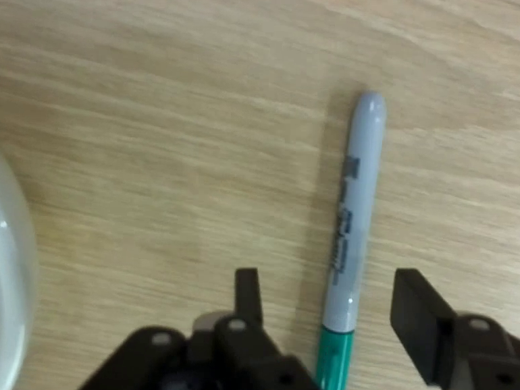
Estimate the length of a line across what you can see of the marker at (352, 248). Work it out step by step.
Actual span ≈ 1.2 cm
Endpoints: (332, 246), (366, 250)
Span in pixels = √((366 − 332)² + (250 − 246)²) = 34 px
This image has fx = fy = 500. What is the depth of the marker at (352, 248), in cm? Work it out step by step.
Depth = focal length × actual span ÷ span in pixels = 500 × 1.2 ÷ 34 = 17.6 cm
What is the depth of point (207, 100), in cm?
16.5
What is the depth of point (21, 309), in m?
0.124
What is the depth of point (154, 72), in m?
0.161
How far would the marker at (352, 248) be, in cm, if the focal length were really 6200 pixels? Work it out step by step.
Depth = focal length × actual span ÷ span in pixels = 6200 × 1.2 ÷ 34 = 218.8 cm
